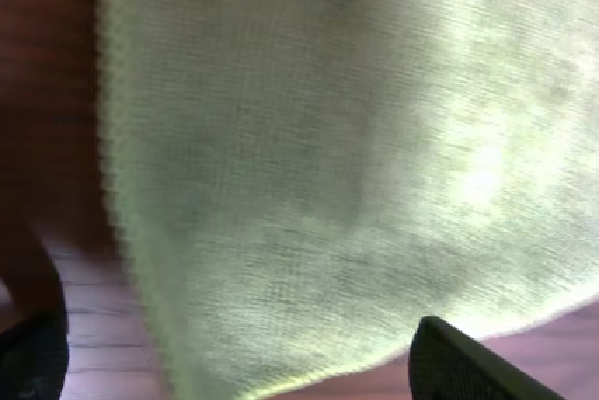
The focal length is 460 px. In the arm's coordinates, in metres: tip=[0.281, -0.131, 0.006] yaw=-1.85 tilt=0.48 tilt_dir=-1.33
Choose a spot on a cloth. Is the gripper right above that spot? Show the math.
Cloth: at (392, 135)
Going straight down, the gripper lands at: (201, 300)
Gap right in the image ≈ 0.054 m
Gap up in the image ≈ 0.038 m
Image right, in the arm's axes = (cos(yaw), sin(yaw)) = (cos(-1.85), sin(-1.85)) = (-0.276, -0.961)
Image up, in the arm's axes = (-sin(yaw), cos(yaw)) = (0.961, -0.276)
Move = gap right × image right + gap up × image up = 0.054 × (-0.276, -0.961) + 0.038 × (0.961, -0.276) = (0.022, -0.062) m
Target = tip + move = (0.281, -0.131) + (0.022, -0.062) = (0.303, -0.193) m
Length of the move = √(0.022² + (-0.062)²) = 0.066 m
Lined up (within 0.02 m)? 0.066 ≥ 0.02, so no
